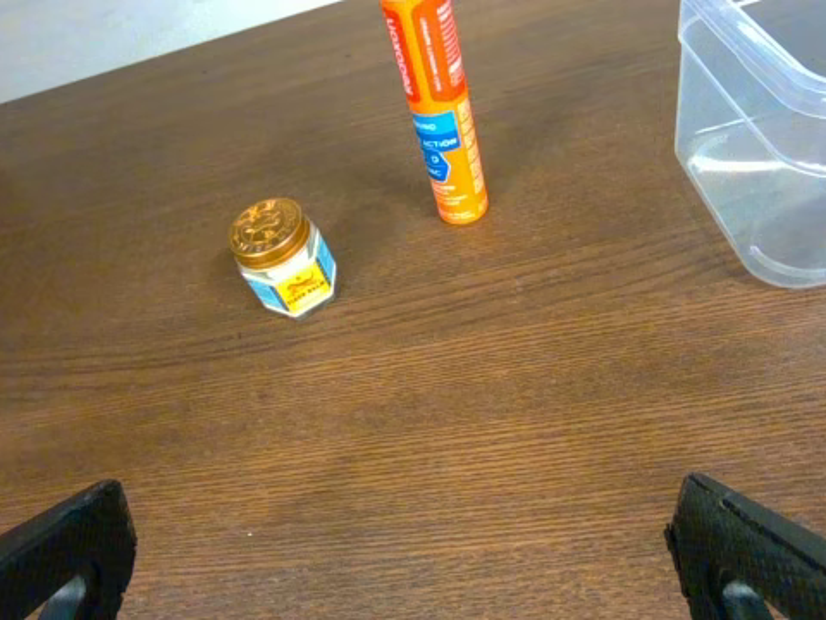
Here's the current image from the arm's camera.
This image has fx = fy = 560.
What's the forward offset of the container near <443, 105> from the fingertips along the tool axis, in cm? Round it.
That'd be 19 cm.
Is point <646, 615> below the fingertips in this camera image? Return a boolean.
True.
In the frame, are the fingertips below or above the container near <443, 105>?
The fingertips appear below the container near <443, 105> in the frame.
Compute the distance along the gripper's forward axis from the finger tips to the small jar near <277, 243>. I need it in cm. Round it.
Close to 18 cm.
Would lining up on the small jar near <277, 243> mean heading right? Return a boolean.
False
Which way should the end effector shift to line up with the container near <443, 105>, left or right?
That's right.
